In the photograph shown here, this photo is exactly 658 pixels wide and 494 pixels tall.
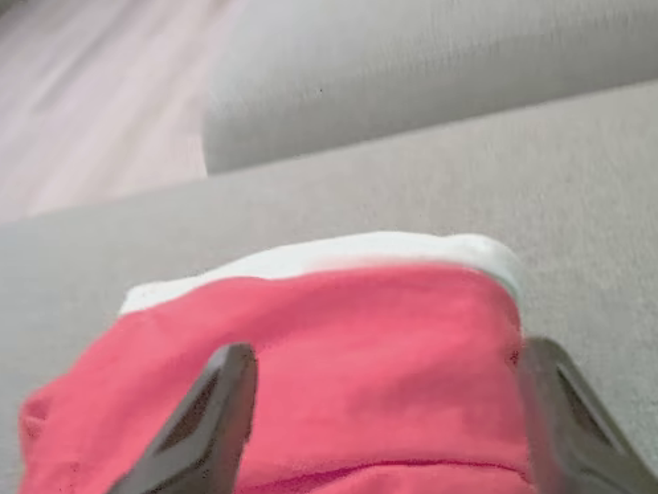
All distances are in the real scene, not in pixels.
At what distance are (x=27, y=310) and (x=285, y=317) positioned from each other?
0.234 m

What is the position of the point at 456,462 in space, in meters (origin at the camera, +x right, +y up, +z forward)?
(0.031, -0.054, 0.156)

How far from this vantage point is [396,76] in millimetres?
546

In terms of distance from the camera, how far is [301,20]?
2.046 ft

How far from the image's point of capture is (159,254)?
0.366 meters

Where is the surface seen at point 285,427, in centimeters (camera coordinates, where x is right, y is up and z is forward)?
(-1.1, -4.7, 16.7)

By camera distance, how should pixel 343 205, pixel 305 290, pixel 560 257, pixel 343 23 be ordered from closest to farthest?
pixel 305 290, pixel 560 257, pixel 343 205, pixel 343 23

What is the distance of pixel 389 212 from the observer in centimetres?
31.9

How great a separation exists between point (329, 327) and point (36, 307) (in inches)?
9.53

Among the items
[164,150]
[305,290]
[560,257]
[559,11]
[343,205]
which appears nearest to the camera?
[305,290]

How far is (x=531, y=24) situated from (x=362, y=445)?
0.438m

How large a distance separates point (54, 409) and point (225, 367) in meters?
0.132

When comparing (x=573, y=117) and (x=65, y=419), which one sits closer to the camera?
(x=65, y=419)

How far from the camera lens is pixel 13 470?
0.894ft

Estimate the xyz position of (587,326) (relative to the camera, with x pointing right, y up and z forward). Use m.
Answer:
(0.092, -0.028, 0.224)

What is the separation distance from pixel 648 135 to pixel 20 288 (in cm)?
35.2

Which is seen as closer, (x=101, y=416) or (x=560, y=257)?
(x=101, y=416)

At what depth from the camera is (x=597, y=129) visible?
32.2 cm

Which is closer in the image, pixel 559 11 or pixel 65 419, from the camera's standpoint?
pixel 65 419

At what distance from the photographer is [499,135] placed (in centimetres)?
34.8

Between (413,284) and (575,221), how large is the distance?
117 mm

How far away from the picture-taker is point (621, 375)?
0.671 feet

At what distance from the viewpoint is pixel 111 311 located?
13.23 inches
